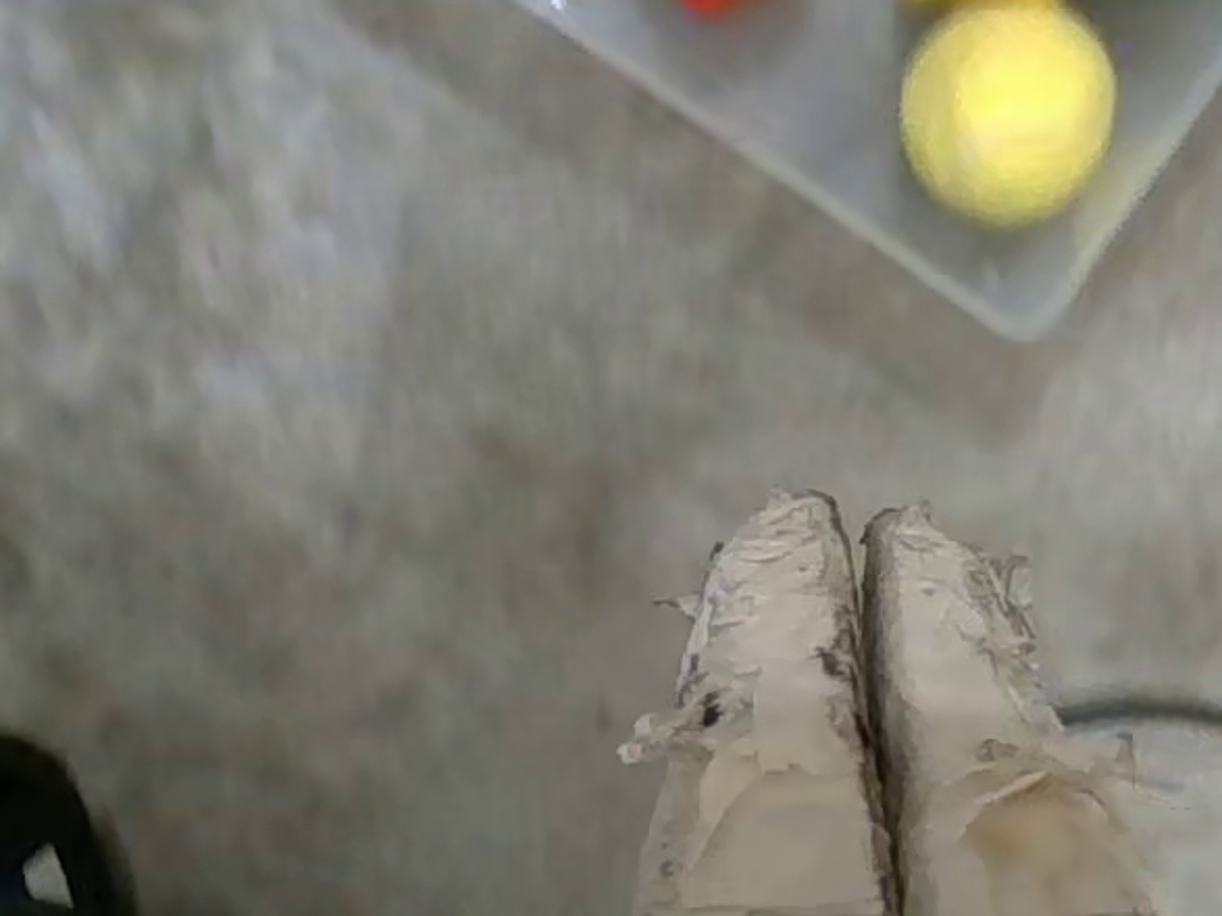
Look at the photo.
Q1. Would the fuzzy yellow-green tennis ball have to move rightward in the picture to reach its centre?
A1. No

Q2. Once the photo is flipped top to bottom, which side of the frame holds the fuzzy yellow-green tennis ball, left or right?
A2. Right

